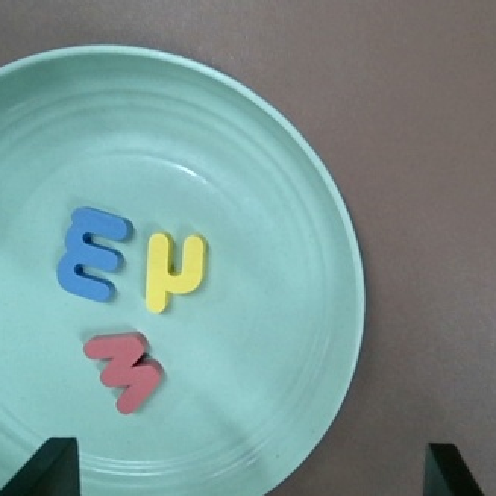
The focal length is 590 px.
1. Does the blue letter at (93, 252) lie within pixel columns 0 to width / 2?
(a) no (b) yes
(b) yes
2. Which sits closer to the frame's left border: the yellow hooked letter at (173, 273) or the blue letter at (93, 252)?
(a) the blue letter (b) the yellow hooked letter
(a) the blue letter
